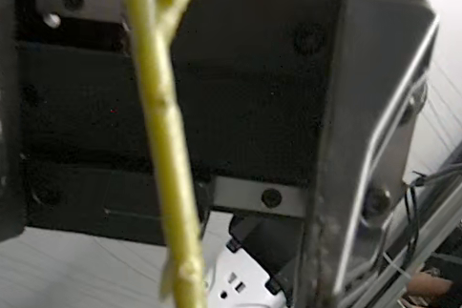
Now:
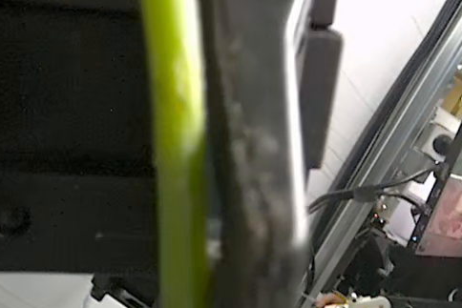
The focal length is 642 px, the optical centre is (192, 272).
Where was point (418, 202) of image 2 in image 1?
out of view
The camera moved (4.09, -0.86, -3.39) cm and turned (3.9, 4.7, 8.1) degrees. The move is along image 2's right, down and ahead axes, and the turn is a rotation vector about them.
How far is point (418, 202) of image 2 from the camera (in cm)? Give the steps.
In image 1: out of view, so can't triangulate
Estimated depth ≈ 73.6 cm
